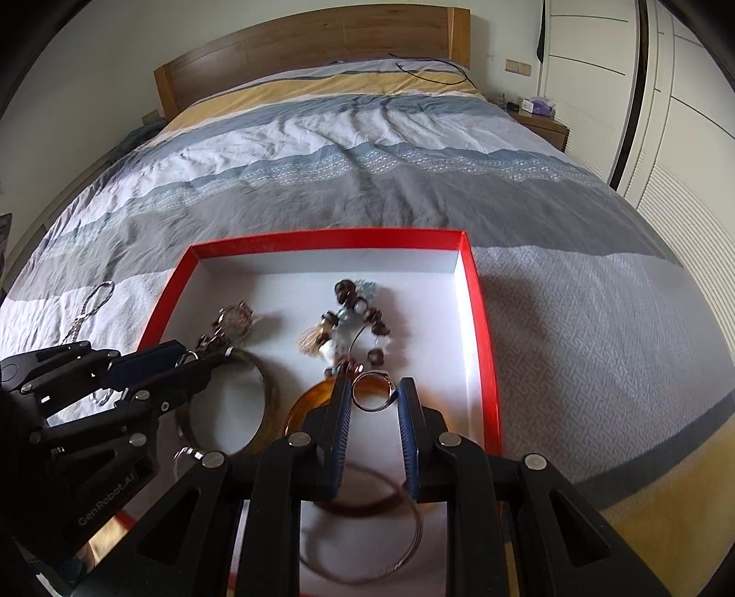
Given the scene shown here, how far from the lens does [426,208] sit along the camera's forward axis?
0.822ft

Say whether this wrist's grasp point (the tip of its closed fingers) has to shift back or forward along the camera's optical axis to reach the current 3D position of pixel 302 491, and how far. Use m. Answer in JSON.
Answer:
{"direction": "back", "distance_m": 0.065}

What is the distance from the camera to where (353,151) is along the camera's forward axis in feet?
1.189

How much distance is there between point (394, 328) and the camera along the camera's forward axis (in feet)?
0.567

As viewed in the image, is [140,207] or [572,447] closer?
[572,447]

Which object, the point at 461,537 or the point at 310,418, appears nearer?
the point at 461,537

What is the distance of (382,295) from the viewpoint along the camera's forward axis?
0.610 feet

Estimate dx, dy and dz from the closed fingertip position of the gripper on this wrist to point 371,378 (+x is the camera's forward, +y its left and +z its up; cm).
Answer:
(2.0, 0.2, 0.1)

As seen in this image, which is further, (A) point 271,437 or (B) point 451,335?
(B) point 451,335

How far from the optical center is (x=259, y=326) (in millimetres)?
182

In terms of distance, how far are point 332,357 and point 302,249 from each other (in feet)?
0.263

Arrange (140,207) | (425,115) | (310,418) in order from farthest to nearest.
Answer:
(425,115) > (140,207) > (310,418)

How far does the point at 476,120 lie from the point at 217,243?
25.28 inches

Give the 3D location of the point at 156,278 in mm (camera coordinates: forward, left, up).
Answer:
(227, 223, 36)

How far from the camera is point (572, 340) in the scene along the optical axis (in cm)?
15.6

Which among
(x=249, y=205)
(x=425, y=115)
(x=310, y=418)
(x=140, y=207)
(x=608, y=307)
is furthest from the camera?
(x=425, y=115)

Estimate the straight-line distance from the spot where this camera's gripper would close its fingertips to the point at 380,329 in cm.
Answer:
4.5

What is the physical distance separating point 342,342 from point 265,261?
0.296 feet

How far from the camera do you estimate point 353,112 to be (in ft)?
1.901

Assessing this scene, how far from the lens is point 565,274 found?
0.192m

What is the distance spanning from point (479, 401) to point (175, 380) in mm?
151

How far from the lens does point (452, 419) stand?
139 mm

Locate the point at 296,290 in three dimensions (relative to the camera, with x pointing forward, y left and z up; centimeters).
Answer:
(19.5, 5.5, 1.6)

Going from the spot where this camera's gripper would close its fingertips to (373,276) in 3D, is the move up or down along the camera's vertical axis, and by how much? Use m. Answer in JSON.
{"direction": "up", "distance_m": 0.062}

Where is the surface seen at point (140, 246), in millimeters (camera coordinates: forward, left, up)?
(277, 313, 90)

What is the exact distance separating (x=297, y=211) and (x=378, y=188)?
8.9 cm

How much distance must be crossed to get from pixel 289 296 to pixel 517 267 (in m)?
0.172
